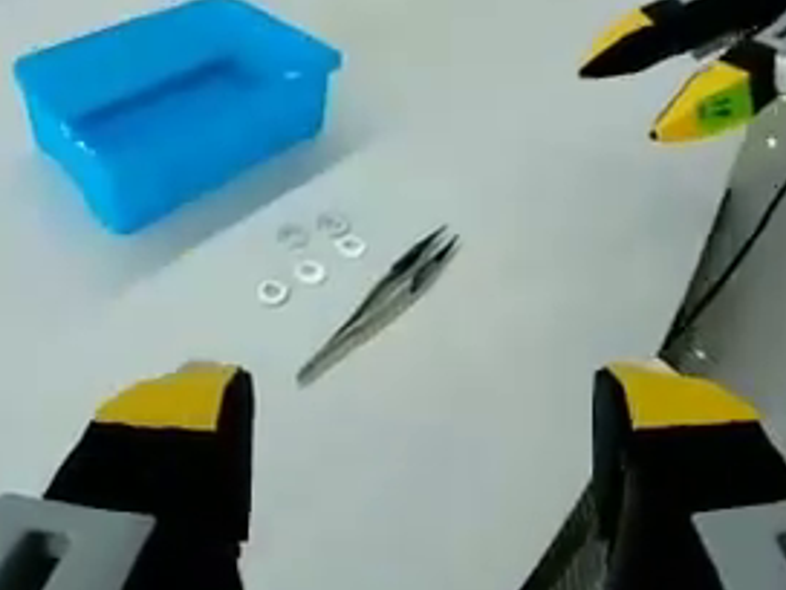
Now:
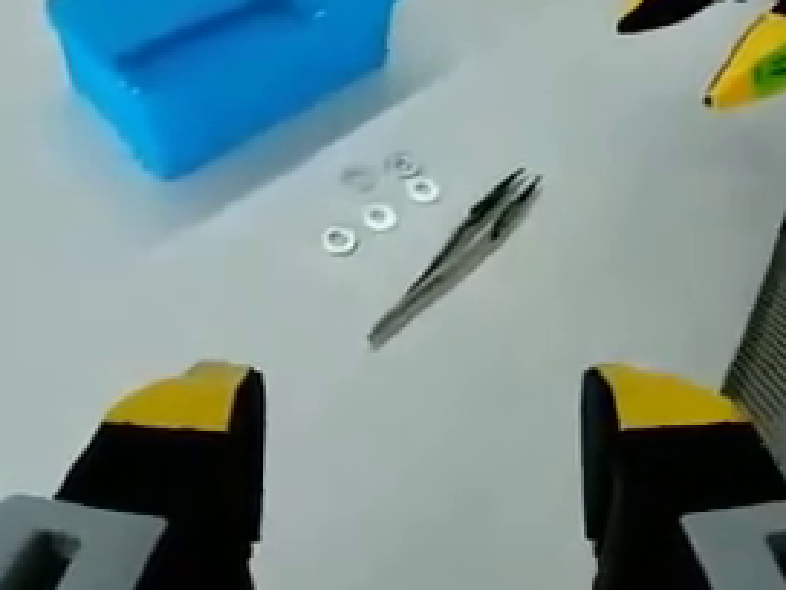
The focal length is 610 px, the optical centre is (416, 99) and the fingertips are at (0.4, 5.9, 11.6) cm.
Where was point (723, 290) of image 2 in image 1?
[632, 335]
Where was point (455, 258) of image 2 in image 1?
[376, 310]
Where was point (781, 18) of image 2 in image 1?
[726, 66]
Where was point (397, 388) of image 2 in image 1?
[323, 426]
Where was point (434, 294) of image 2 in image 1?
[357, 341]
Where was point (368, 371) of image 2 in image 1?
[297, 409]
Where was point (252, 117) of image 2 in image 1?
[199, 177]
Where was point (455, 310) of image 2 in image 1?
[375, 356]
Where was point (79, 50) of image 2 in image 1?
[43, 111]
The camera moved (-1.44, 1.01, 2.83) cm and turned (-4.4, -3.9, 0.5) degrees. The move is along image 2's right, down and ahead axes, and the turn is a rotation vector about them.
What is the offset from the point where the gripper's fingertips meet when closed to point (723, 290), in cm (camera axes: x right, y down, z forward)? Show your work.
In image 1: (632, 335)
Lens distortion: too large to triangulate
Depth by eye ≈ 24.3 cm
Right of the camera ≈ 14.0 cm
Down from the camera ≈ 8.7 cm
From the fingertips = (right, down, depth) - fingertips = (14.0, 8.7, 24.3) - (0.4, 5.9, 11.6) = (13.6, 2.8, 12.7) cm
Between the fingers? no
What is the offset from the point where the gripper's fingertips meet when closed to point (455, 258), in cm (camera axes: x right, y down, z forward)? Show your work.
In image 1: (376, 310)
Lens distortion: small
Corrected for the turn = (376, 310) rotated by (4.4, 3.9, -0.5) degrees = (420, 259)
Disparity in x = 420 - 455 = -35 px
Pixels from centre = 420 - 416 = 4 px
Depth = (focal length * move right - pixels from centre * move ahead) / disparity = (610 * (-1.44) - 4 * 2.83) / (-35) = (-878.4 - 11.32) / (-35) = -889.72 / (-35) = 25.4 cm
Right of the camera ≈ 1.7 cm
Down from the camera ≈ 6.8 cm
From the fingertips = (right, down, depth) - fingertips = (1.7, 6.8, 25.4) - (0.4, 5.9, 11.6) = (1.3, 0.9, 13.8) cm
Between the fingers? no
